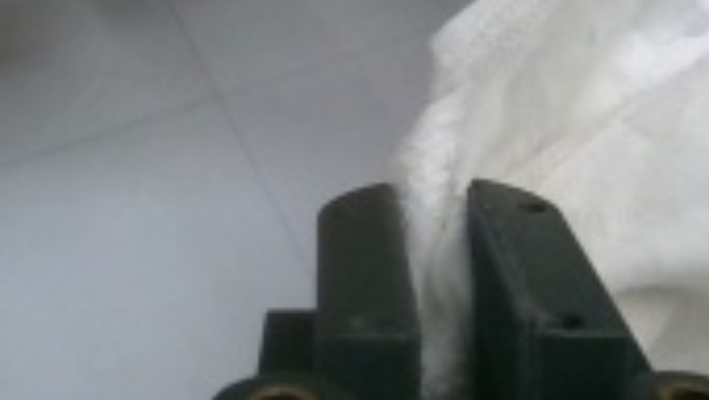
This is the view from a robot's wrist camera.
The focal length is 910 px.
### Estimate how far from the lens the spot at (540, 306) is. Give it in cm.
7.8 centimeters

### The spot at (248, 39): how much farther than the spot at (598, 310)? Give it in cm.
17.9 centimeters

### please estimate depth for the spot at (377, 122)
Give it in cm.
23.7 centimeters

### Order the spot at (344, 14) and the spot at (98, 210) by distance to the camera: which is closest?
the spot at (98, 210)

### Looking at this photo, what's the depth of the spot at (369, 372)? Give it in cm.
7.7 centimeters

### Calculate the distance from the spot at (377, 122) to the spot at (248, 39). Give it in cm.
4.9 centimeters

### Distance from the spot at (344, 14) to the spot at (598, 310)? Give it in cm.
19.7 centimeters

